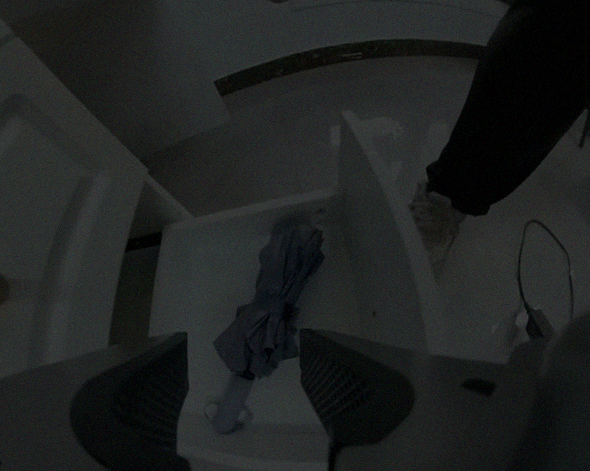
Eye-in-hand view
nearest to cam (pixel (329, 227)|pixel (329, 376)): pixel (329, 376)
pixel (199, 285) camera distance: 34 cm
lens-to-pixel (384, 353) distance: 6 cm
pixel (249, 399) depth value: 26 cm
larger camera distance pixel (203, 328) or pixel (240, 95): pixel (240, 95)
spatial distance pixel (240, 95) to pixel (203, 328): 110 cm
